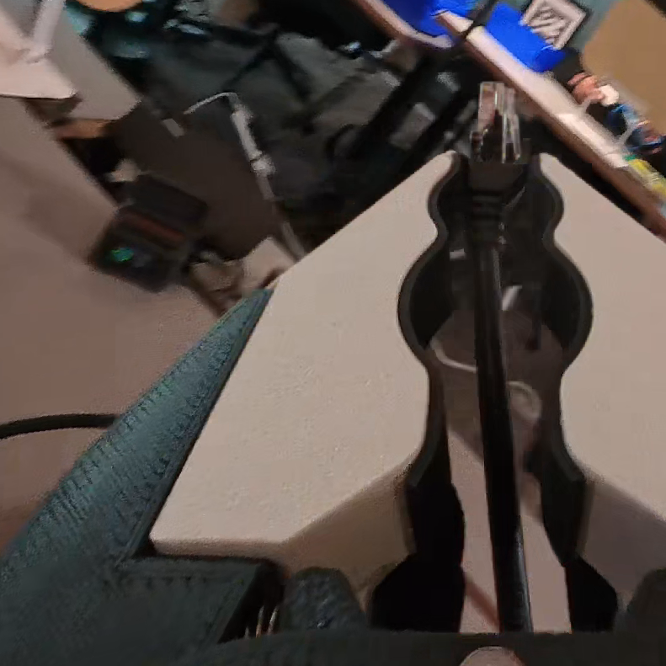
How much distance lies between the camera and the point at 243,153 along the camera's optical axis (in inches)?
95.39

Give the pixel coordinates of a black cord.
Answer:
(496, 392)

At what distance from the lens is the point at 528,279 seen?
7.995 feet

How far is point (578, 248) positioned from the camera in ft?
0.317

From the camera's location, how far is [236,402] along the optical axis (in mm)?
86

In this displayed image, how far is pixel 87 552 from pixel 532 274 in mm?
2580

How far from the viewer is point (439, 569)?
62.7 centimetres

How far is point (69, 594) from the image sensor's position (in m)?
0.073

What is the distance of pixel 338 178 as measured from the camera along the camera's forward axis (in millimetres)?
2321

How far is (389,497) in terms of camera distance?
0.073 metres

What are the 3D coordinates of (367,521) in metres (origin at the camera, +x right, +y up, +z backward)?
(0.005, -0.018, -0.073)

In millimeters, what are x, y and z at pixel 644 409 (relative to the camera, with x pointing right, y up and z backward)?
(36, -9, -73)
